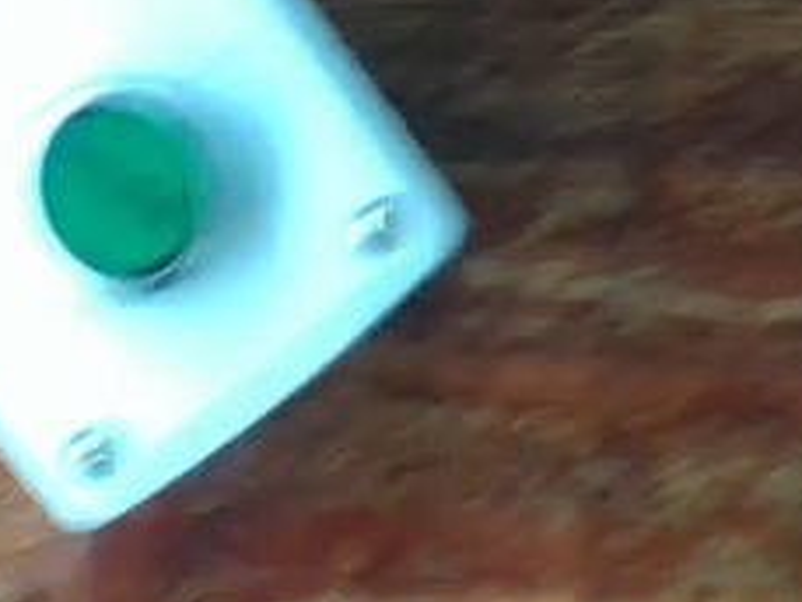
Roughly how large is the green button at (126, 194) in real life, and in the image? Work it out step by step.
Real size ≈ 2.2 cm
Edge pixels: (39, 165), (198, 219)
Apparent size = √((198 − 39)² + (219 − 165)²) = 168 px
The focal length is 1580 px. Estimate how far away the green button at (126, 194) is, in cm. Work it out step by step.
Depth = focal length × real size / apparent size = 1580 × 2.2 / 168 = 20.7 cm
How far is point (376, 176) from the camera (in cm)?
22.8
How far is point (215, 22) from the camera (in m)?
0.222
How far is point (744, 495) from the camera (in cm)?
31.5
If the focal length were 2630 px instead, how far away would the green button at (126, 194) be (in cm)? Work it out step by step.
Depth = focal length × real size / apparent size = 2630 × 2.2 / 168 = 34.4 cm
